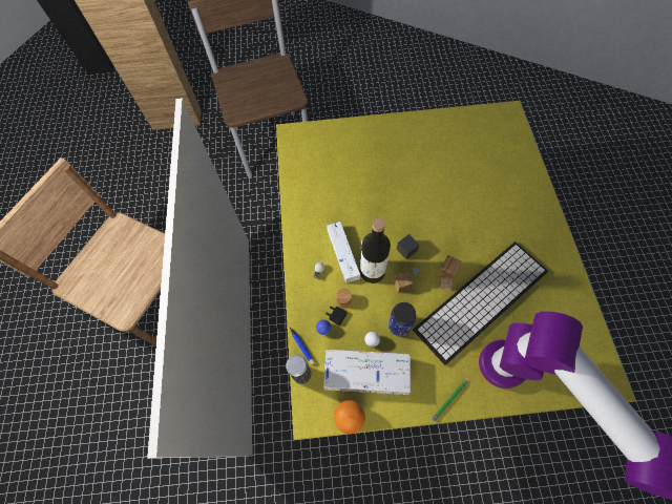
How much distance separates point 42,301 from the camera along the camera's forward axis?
225.3 cm

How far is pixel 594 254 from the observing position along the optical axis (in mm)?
2283

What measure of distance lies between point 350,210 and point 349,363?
19.95 inches

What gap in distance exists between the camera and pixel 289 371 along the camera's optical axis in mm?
1048

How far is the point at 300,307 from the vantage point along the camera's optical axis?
1.258 m

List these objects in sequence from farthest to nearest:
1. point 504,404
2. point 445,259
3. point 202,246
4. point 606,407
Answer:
point 202,246, point 445,259, point 504,404, point 606,407

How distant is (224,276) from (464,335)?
0.991 m

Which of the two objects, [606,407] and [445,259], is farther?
[445,259]

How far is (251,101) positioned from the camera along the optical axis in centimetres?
220.7

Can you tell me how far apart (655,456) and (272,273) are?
1771 millimetres

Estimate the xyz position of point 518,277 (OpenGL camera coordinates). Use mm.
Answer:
(540, -76, -1261)

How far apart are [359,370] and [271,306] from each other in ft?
3.782

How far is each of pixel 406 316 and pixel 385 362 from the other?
0.138m

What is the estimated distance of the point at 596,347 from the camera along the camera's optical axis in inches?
46.65

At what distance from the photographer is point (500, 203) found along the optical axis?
139.3 centimetres

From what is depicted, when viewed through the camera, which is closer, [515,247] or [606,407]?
[606,407]

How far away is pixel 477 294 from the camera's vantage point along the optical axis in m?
1.246

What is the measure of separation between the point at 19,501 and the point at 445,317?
2.022 metres

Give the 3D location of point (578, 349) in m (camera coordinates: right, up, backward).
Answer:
(0.500, -0.201, -0.879)

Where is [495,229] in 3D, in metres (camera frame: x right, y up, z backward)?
(0.505, 0.072, -1.352)

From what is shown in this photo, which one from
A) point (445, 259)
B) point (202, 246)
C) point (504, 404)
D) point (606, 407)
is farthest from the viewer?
point (202, 246)

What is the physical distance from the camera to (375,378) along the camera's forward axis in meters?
1.117
